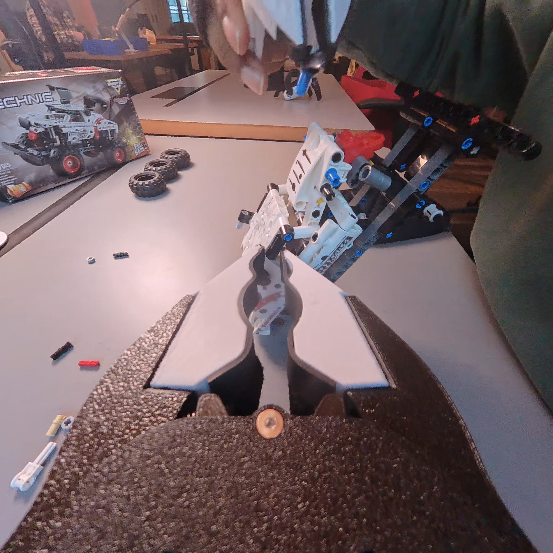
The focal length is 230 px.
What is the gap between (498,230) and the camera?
0.233 meters

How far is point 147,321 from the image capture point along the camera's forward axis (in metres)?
0.227

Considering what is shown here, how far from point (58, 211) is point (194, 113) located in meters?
0.464

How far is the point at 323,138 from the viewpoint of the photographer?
0.419ft

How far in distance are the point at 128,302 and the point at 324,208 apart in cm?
21.8

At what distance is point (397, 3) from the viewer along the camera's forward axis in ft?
0.655

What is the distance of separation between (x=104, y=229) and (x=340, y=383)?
1.248 feet

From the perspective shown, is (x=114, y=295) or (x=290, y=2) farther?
(x=114, y=295)

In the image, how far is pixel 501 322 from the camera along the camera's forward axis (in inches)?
8.50

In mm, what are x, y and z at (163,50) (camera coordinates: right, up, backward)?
(-1374, 2734, -2836)

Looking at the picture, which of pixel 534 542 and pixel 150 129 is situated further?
pixel 150 129

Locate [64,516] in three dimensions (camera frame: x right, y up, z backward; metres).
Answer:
(-0.037, -0.042, -0.041)

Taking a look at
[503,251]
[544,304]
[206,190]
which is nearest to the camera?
[544,304]

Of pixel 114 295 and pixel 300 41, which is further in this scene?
pixel 114 295

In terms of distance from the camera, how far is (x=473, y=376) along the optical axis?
0.641 ft

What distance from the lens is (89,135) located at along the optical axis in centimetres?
41.6

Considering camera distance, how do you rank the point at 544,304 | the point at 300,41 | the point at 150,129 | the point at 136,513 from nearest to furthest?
1. the point at 136,513
2. the point at 300,41
3. the point at 544,304
4. the point at 150,129

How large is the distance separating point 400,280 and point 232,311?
24.2cm

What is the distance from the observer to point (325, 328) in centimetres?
8.2

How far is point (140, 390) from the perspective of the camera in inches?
2.45

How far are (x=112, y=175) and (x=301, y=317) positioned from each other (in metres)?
0.525

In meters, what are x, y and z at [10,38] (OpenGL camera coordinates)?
(-0.495, 0.443, -0.435)

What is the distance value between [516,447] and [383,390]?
0.189 m
